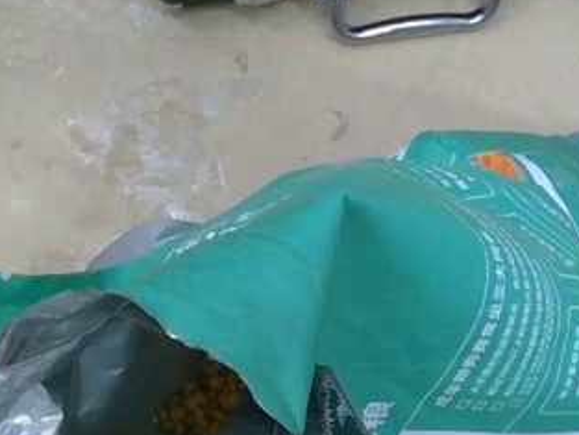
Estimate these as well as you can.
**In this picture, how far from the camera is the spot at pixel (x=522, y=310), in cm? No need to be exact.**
About 16 centimetres.

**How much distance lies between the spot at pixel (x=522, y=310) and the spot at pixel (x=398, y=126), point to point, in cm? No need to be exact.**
About 33 centimetres.

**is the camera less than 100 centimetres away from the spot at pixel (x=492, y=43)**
Yep.

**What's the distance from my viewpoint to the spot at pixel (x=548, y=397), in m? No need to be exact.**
About 0.16 metres.

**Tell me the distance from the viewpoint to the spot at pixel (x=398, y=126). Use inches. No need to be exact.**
About 19 inches.

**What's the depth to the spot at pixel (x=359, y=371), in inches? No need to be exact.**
About 6 inches.

